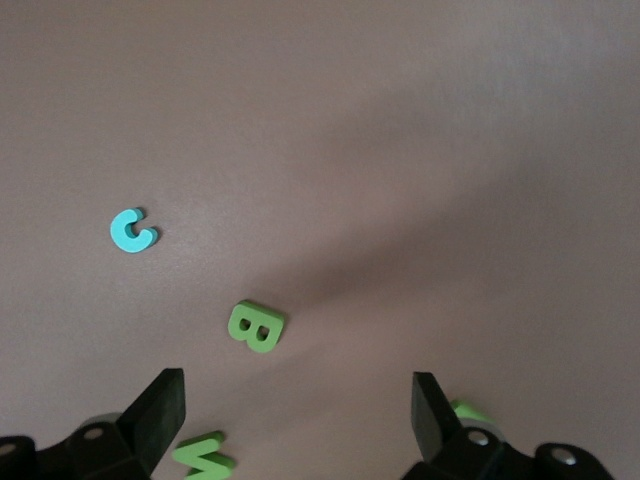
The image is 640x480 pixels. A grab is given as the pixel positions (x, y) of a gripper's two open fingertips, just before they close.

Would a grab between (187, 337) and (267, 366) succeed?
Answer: No

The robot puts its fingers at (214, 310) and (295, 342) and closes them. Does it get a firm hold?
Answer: Yes

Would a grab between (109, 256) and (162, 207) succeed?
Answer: Yes

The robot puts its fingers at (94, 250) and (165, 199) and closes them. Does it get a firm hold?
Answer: Yes

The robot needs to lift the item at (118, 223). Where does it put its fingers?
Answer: [[123, 191], [144, 267]]

